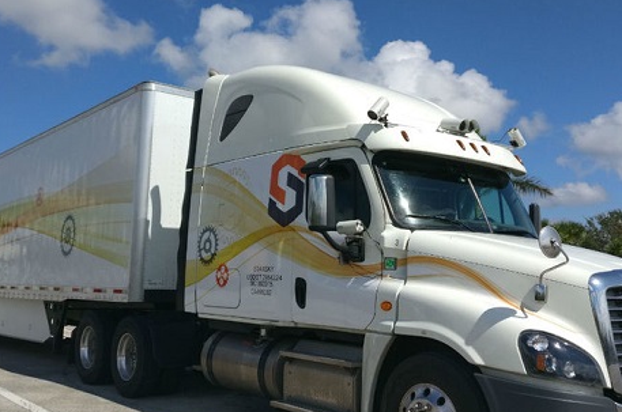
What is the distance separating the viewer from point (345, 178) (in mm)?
6037

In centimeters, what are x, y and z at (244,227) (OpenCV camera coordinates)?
(-69, 23, 726)

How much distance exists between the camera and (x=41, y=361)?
517 inches

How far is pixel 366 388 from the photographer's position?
217 inches

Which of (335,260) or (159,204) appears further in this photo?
(159,204)

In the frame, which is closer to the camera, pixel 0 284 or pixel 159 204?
pixel 159 204

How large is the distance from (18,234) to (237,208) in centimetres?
682

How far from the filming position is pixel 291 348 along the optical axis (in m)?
6.57

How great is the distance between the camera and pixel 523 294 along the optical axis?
4808 mm

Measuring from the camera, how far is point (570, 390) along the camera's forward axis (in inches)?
174

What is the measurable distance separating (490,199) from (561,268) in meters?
1.50

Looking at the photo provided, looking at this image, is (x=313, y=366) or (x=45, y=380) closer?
(x=313, y=366)

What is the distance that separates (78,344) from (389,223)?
651 centimetres

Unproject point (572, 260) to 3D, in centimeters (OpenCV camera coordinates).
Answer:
(190, 40, 498)

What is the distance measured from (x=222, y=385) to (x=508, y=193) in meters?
3.69

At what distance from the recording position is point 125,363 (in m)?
9.12

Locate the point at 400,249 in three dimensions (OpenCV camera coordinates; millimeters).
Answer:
(716, 347, 5496)

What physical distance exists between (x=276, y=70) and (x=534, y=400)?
14.1 ft

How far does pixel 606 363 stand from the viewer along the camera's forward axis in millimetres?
4485

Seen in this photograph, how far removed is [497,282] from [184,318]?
489 centimetres

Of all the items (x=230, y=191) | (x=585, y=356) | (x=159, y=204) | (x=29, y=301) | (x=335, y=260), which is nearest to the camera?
(x=585, y=356)

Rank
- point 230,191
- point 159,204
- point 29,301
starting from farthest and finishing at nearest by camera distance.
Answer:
1. point 29,301
2. point 159,204
3. point 230,191

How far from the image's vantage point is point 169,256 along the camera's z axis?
29.7 feet
